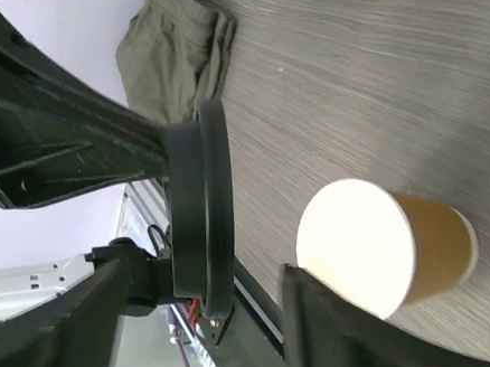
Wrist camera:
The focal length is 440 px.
<question>Depth estimate for the cup seen at <389, 250>, please. Give it in meters. No need to be exact.</question>
<answer>The depth is 0.24 m.</answer>
<question>Is the cup seen at <389, 250> to the gripper's left or to its right?</question>
<answer>Right!</answer>
